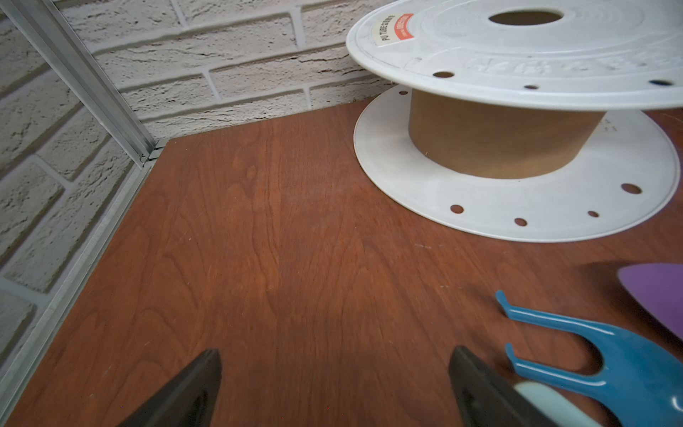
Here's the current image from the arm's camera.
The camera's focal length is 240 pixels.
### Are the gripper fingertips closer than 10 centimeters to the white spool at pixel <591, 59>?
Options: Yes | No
No

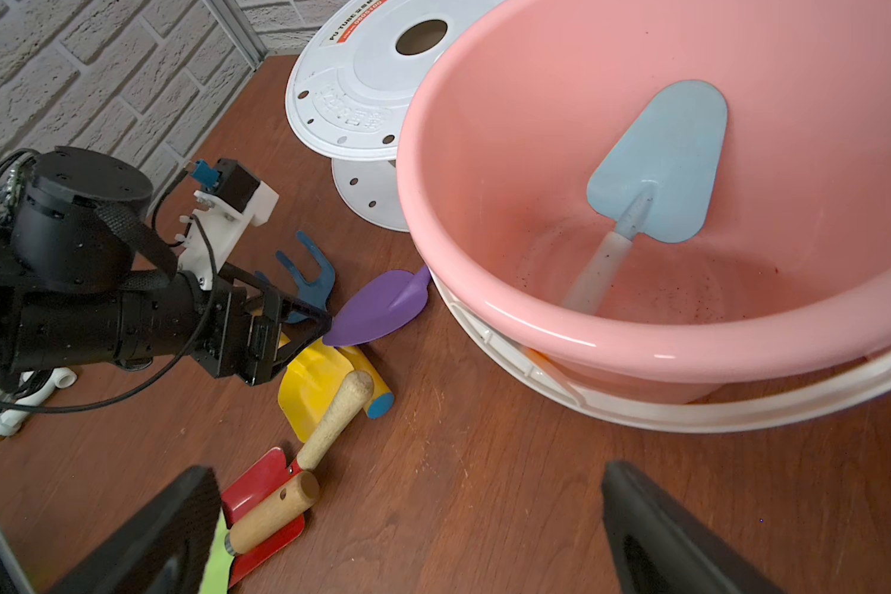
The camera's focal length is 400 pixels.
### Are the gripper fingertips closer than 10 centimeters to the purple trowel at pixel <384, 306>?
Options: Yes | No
No

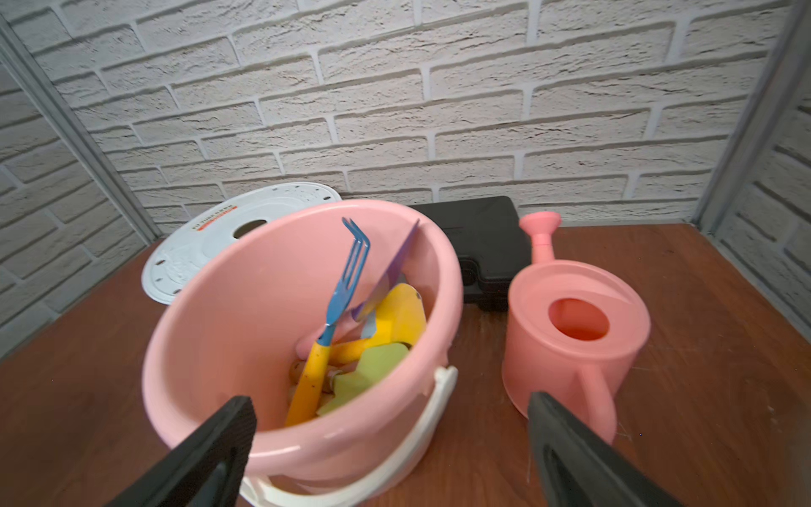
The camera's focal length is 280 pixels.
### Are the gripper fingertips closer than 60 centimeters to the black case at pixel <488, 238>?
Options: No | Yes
Yes

